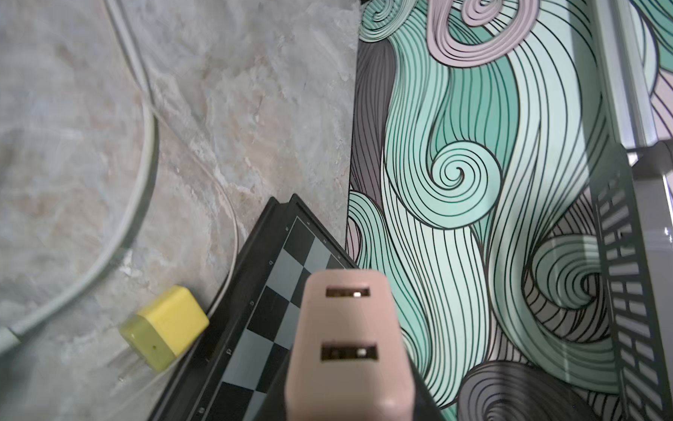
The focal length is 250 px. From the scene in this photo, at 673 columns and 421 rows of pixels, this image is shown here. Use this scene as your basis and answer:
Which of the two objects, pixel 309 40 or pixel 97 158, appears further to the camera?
pixel 309 40

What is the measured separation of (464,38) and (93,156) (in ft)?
1.77

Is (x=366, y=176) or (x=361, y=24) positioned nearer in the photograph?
(x=366, y=176)

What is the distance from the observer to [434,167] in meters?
0.43

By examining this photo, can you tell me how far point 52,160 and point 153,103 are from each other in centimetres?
8.0

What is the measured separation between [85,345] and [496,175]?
0.48m

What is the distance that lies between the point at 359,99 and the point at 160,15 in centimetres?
37.7

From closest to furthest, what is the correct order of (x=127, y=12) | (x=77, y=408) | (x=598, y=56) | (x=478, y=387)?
(x=478, y=387)
(x=77, y=408)
(x=127, y=12)
(x=598, y=56)

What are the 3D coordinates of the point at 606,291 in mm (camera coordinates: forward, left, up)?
(270, -298, -83)

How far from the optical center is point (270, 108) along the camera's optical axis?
0.33m

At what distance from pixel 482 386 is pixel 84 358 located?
25.0 cm

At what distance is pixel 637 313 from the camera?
217mm

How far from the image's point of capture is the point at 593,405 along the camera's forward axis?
0.928ft

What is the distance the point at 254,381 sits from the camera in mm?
247

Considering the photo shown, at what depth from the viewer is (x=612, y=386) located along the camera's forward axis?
276 millimetres

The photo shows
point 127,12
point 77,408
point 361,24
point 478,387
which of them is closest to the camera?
point 478,387

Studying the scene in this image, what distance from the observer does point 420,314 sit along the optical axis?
15.89 inches

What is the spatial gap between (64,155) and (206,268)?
131 mm

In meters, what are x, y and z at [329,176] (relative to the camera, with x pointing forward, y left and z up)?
(0.429, 0.011, 0.054)

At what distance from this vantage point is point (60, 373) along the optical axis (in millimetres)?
175

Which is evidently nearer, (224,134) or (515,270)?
(224,134)

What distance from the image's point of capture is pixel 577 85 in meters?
0.34

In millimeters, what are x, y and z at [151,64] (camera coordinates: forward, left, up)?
(225, 162, 120)
